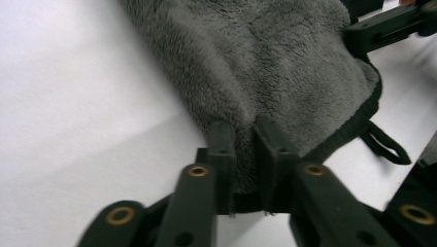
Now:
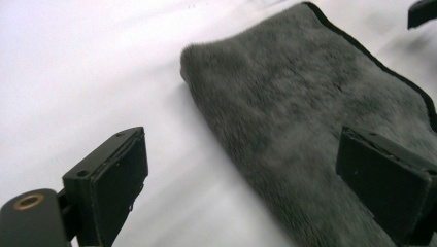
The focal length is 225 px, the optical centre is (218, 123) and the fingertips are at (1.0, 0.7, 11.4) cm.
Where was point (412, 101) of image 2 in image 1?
[338, 13]
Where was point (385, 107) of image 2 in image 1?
[310, 9]
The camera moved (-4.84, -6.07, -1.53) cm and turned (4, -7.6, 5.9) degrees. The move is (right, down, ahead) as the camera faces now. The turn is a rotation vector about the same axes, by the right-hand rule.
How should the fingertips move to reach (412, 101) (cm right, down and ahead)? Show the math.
In image 1: (338, 13)
Lens distortion: small
With the camera's turn undone = (338, 13) rotated by (-4, 7.6, -5.9) degrees = (362, 10)
Disparity in y = 10 - 101 = -91 px
Pixels from centre = 10 - 123 = -113 px
Depth = (focal length × move down - pixels from centre × move ahead) / disparity = (225 × (-6.07) - (-113) × (-1.53)) / (-91) = (-1365.75 - 172.89) / (-91) = -1538.64 / (-91) = 16.9 cm
Right of the camera ≈ 14.8 cm
Down from the camera ≈ -1.7 cm
Offset = (right, down, depth) - fingertips = (14.8, -1.7, 16.9) - (1.0, 0.7, 11.4) = (13.8, -2.4, 5.5) cm
Would closing now pinch that exact spot? no
